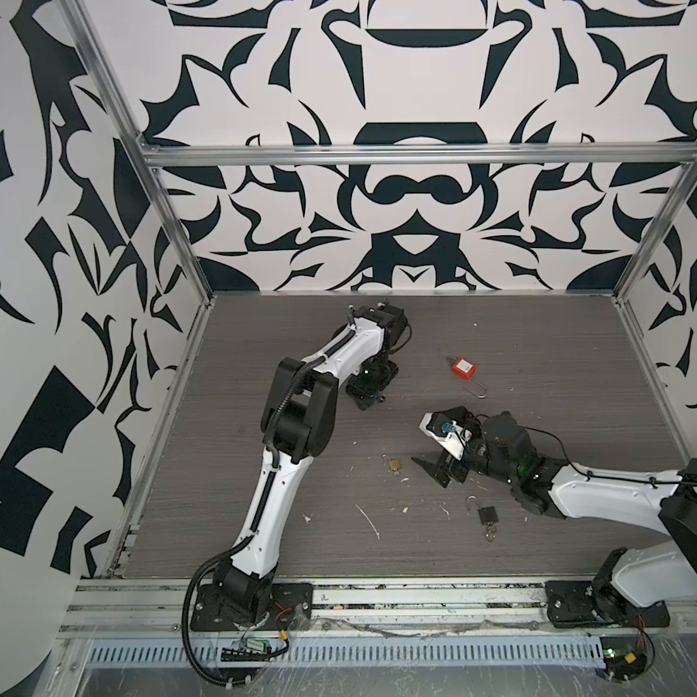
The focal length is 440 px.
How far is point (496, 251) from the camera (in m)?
1.200
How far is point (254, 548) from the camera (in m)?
0.646
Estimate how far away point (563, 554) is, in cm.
81.8
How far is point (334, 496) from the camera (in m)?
0.887
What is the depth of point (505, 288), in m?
1.292
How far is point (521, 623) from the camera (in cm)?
74.3
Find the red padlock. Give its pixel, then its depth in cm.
(462, 367), 106.4 cm
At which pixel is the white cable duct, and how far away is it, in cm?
(578, 650), 72.1 cm
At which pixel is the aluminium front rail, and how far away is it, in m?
(338, 605), 0.762 m
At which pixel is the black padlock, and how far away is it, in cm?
(489, 517), 85.1 cm
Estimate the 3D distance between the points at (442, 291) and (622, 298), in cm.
52.7
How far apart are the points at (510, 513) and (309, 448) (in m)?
0.458
